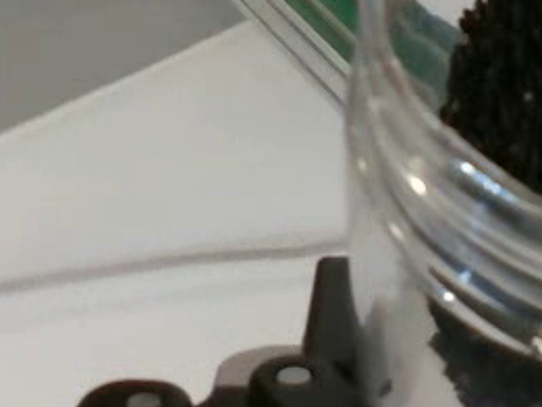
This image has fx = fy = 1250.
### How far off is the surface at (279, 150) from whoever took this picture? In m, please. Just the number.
0.849

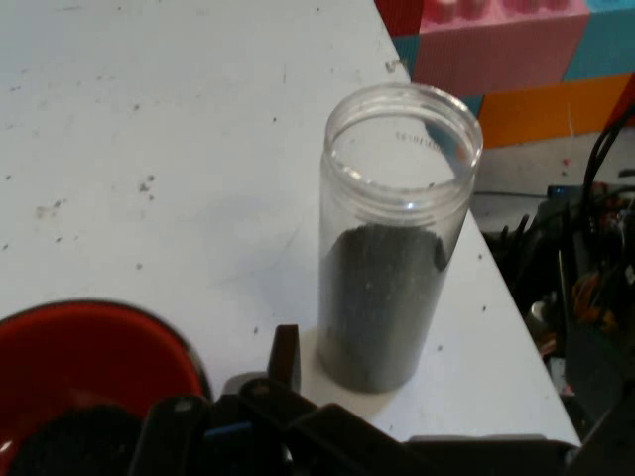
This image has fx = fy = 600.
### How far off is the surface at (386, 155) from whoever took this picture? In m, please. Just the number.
0.252

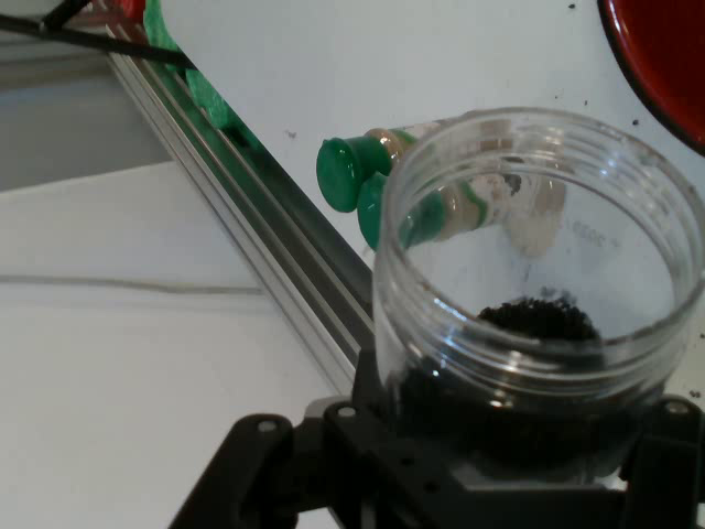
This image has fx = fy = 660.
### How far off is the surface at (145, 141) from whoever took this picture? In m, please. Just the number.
0.913

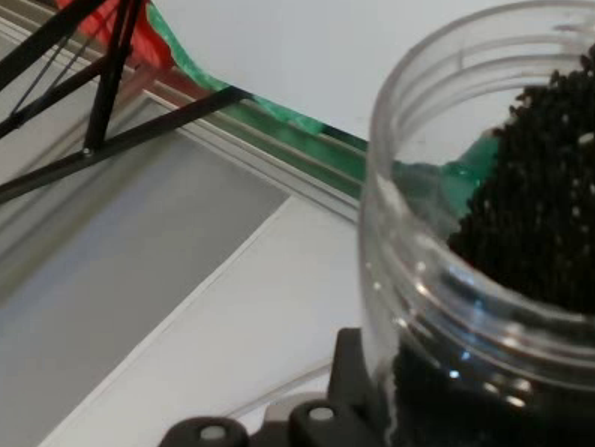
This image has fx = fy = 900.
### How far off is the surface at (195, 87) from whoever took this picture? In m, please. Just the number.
1.062

